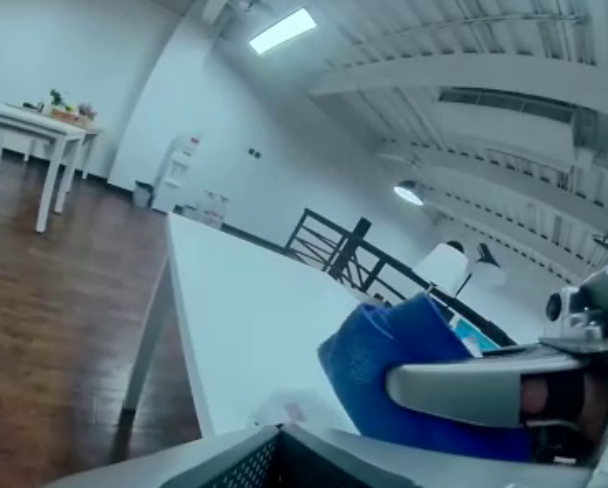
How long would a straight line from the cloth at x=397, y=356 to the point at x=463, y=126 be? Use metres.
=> 3.09 m
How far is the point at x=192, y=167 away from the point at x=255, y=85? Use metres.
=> 1.49 m
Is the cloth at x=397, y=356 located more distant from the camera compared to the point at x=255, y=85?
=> nope
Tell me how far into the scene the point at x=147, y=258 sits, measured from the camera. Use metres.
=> 1.74 m
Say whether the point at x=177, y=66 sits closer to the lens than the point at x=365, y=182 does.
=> yep
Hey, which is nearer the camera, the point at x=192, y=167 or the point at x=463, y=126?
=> the point at x=463, y=126
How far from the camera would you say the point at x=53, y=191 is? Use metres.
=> 1.80 m
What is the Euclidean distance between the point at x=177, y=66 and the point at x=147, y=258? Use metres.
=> 2.56 m
